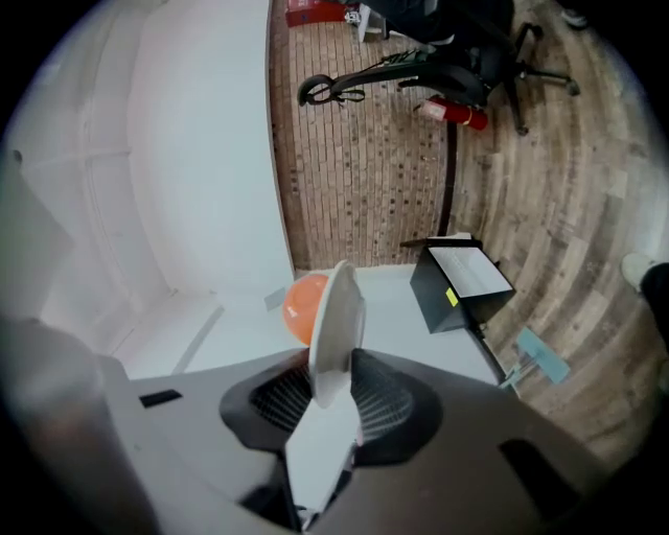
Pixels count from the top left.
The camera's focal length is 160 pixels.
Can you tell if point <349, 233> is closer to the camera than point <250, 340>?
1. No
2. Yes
1
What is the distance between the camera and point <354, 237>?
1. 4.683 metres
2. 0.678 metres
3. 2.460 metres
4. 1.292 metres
4
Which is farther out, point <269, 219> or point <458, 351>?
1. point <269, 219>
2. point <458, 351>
1
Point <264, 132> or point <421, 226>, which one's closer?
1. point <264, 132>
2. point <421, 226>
1
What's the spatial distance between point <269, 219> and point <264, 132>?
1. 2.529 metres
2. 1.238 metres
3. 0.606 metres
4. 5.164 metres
3
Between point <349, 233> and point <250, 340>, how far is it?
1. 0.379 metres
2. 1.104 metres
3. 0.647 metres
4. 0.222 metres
2
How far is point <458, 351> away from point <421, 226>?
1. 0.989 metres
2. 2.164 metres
1
